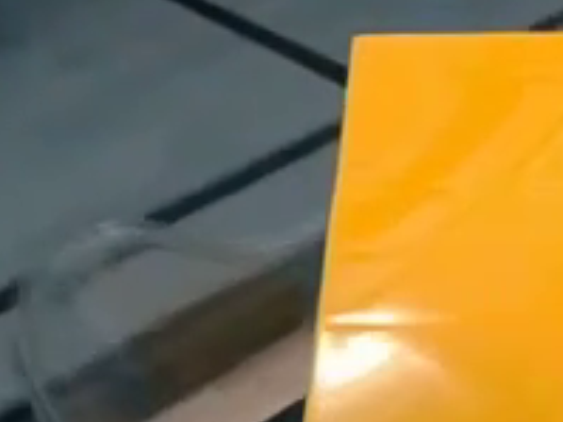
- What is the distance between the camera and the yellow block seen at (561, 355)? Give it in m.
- Depth: 0.079 meters.
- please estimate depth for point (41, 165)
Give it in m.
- I'd say 2.409 meters.
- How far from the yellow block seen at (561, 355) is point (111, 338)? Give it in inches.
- My estimate is 10.3 inches.
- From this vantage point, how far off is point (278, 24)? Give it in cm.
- Looks like 282.2 centimeters.
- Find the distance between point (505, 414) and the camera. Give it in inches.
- Approximately 3.0 inches.
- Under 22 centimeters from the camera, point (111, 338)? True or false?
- False.
